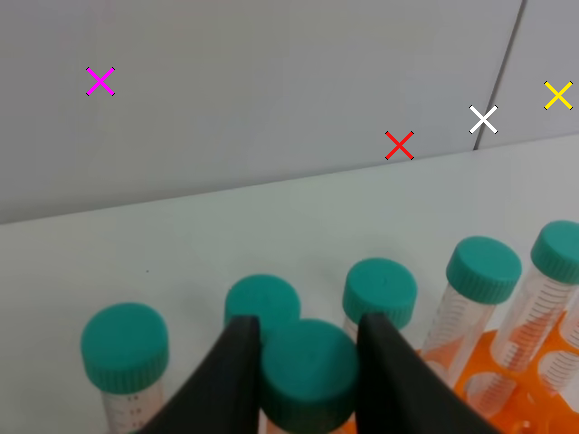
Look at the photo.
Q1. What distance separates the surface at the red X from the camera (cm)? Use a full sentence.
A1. Along the camera's viewing axis, the surface at the red X is 41.0 centimeters out.

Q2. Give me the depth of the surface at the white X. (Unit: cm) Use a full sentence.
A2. From the viewpoint of this photo, the surface at the white X is 42.6 centimeters away.

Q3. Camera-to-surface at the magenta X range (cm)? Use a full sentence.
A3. The scene depth at the surface at the magenta X is 29.4 centimeters.

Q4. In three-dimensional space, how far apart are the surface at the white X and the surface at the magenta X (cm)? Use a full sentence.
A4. The surface at the white X and the surface at the magenta X are 28.1 centimeters apart.

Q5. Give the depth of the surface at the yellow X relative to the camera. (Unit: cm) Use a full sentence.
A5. The camera is separated from the surface at the yellow X by 44.2 centimeters.

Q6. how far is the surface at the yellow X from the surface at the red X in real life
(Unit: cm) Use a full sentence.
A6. Going straight from the surface at the red X to the surface at the yellow X covers 14.3 centimeters.

